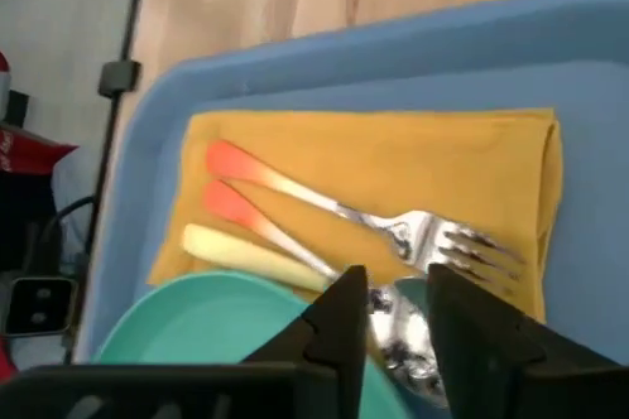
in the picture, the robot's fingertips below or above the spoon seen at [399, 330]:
above
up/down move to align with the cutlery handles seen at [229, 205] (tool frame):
1.0 inches down
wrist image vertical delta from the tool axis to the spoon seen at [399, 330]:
1.8 inches down
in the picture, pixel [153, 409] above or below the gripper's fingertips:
below
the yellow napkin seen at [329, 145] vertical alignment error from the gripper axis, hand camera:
0.5 inches up
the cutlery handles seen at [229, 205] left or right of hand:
left
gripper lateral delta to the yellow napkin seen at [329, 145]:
1.0 inches to the left
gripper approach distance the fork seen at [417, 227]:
2.6 inches
